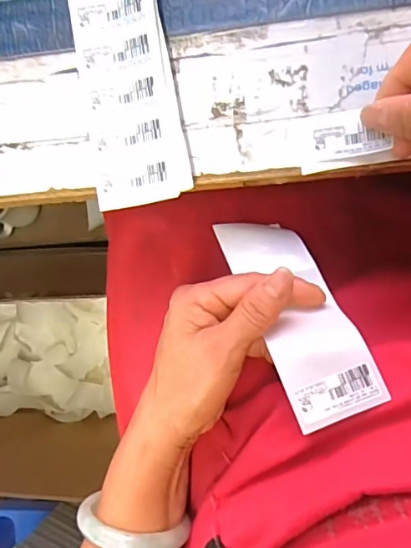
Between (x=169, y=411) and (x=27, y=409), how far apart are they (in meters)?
0.909

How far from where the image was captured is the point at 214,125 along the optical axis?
11.71 inches

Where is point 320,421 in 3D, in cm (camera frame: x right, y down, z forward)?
(6.2, 8.0, 26.3)

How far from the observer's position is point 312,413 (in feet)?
0.867

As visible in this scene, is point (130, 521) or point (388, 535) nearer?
point (388, 535)

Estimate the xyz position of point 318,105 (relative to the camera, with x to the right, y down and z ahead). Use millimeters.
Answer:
(68, -101, 286)

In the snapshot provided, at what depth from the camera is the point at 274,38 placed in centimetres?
29.1

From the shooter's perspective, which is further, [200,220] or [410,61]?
[200,220]

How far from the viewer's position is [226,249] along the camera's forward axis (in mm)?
323

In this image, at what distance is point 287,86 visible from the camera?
0.290m

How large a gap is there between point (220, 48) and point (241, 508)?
0.273m

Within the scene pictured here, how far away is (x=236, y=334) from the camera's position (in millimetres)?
270

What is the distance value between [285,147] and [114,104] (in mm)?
107

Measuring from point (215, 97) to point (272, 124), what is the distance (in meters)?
0.040

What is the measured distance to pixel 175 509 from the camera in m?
0.304

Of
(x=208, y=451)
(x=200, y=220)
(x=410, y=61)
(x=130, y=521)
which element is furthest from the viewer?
(x=200, y=220)

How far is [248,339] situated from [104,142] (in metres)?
0.148

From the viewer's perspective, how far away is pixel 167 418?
27.6 centimetres

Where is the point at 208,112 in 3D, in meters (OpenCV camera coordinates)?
(0.002, -0.100, 0.298)

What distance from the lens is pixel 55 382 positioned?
3.466 feet

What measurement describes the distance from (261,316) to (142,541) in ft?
0.480

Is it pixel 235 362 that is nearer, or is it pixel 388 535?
pixel 388 535

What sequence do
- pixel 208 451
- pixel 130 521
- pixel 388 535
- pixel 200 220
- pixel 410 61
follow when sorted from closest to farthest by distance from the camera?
pixel 388 535 < pixel 410 61 < pixel 130 521 < pixel 208 451 < pixel 200 220
